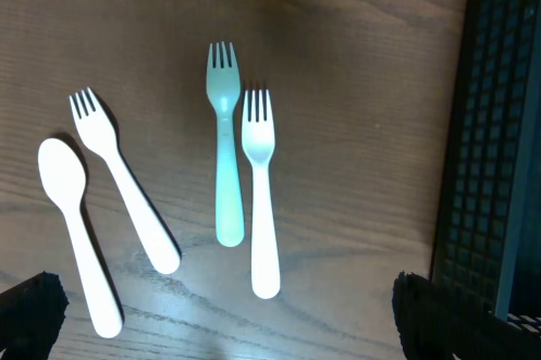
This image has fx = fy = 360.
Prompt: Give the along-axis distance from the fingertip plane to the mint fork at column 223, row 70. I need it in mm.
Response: 206 millimetres

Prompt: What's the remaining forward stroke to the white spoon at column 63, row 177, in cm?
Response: 17.1 centimetres

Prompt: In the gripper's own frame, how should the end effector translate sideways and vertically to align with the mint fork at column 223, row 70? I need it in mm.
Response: 1 millimetre left and 20 millimetres up

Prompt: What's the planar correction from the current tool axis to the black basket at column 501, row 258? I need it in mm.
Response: 163 millimetres right and 66 millimetres down

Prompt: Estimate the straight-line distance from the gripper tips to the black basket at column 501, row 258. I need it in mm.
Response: 199 millimetres

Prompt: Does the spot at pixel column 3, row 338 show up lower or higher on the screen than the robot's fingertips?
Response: lower

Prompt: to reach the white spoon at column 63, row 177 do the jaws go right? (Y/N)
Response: N

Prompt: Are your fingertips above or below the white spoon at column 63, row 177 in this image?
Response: below

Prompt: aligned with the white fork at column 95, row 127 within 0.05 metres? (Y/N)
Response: N

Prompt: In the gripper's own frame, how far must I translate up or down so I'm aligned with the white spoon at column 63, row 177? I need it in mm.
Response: 55 millimetres down

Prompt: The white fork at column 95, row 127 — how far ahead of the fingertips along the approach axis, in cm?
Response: 18.7 centimetres

